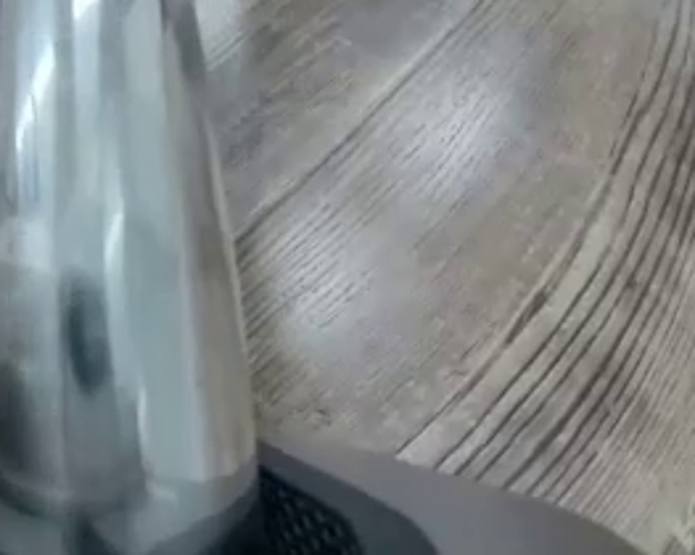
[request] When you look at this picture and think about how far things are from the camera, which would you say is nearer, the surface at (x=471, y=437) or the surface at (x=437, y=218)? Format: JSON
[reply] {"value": "surface at (x=471, y=437)"}
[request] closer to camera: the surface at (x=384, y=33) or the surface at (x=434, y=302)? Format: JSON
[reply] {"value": "surface at (x=434, y=302)"}
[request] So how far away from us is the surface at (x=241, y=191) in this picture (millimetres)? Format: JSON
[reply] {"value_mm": 178}
